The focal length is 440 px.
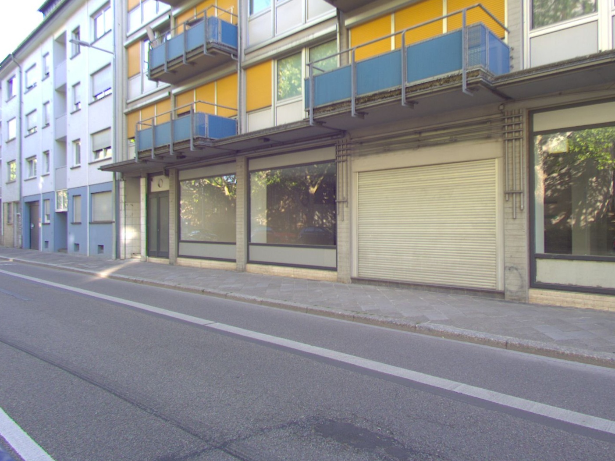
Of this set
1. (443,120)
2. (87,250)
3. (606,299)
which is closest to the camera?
(606,299)

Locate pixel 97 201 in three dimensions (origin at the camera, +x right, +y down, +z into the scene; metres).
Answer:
(-9.85, -1.34, 20.94)

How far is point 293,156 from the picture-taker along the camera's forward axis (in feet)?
38.5

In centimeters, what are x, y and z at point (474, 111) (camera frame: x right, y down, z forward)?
(320, -221, 820)

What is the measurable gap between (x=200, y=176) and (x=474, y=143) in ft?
31.1

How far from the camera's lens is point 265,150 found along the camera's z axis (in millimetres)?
12187

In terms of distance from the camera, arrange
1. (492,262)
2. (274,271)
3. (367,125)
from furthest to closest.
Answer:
1. (274,271)
2. (367,125)
3. (492,262)

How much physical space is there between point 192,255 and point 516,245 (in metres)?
10.8

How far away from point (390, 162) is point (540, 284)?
3.87 meters

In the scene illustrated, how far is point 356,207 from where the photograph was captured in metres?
10.3

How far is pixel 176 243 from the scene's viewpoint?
52.5ft

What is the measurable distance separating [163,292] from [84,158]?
1387cm

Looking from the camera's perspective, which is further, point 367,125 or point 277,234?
point 277,234

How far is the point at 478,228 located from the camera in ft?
27.2

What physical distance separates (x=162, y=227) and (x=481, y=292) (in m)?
12.3

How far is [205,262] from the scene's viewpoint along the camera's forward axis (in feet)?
47.9

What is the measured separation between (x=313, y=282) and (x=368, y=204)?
7.88 ft

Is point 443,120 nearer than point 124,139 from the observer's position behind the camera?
Yes

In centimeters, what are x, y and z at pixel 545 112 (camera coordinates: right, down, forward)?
(413, -199, 736)

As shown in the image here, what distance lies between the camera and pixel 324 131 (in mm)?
10296

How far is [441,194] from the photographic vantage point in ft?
28.8

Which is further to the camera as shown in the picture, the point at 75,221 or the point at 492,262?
the point at 75,221

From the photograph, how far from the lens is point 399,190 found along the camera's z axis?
946cm
